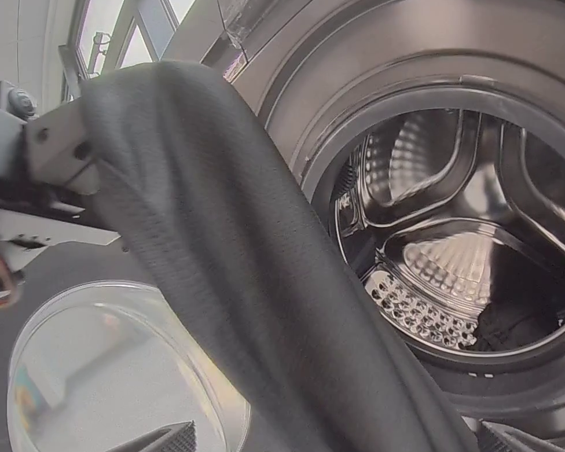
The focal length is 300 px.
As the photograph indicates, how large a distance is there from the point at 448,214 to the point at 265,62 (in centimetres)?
39.1

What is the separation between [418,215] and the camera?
0.520 meters

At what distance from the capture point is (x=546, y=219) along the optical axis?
35.9 cm

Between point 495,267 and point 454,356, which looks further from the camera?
point 495,267

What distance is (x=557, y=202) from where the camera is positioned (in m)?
0.343

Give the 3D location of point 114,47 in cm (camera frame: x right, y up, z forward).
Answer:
(-118.6, 126.4, 186.9)

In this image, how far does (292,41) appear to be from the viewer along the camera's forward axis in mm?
239

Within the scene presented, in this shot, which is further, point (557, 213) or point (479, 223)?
point (479, 223)

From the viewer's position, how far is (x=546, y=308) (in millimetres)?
358

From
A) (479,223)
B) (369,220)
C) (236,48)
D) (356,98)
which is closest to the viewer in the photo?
(356,98)

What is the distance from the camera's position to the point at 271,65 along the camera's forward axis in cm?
26.2

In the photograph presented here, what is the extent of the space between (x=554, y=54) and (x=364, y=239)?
0.462 meters

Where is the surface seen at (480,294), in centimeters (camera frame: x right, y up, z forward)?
(36.5, -12.0, 47.2)

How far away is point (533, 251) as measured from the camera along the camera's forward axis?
0.388 meters

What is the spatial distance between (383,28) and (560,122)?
136 millimetres

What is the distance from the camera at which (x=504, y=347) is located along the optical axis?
0.299m

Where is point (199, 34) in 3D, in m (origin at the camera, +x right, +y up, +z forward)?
(-0.094, 0.209, 0.304)

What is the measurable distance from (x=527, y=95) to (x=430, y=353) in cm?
31.4

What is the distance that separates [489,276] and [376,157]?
0.305m

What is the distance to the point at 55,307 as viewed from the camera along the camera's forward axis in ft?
0.940

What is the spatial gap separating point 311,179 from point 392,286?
0.380 metres

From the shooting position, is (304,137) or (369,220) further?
(369,220)

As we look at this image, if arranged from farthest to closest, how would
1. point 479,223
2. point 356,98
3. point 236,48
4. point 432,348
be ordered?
point 479,223, point 432,348, point 236,48, point 356,98
